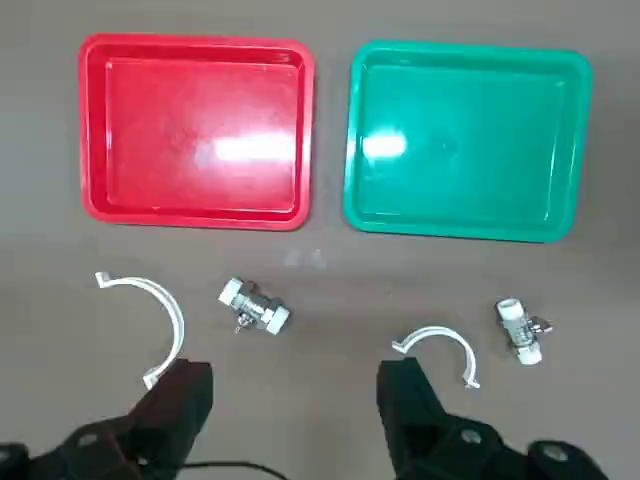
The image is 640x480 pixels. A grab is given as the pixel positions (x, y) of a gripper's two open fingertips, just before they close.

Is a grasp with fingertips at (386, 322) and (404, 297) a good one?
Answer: No

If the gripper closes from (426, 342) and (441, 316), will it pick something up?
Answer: Yes

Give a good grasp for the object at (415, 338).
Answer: [[448, 343], [459, 325]]

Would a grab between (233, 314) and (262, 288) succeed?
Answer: Yes

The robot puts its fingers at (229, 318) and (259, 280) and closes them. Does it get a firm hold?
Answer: Yes

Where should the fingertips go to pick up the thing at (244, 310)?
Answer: [[241, 329], [262, 286]]

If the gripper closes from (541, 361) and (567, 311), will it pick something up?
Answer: No

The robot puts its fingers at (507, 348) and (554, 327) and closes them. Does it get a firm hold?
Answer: Yes

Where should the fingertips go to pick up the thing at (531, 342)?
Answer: [[501, 337], [549, 314]]

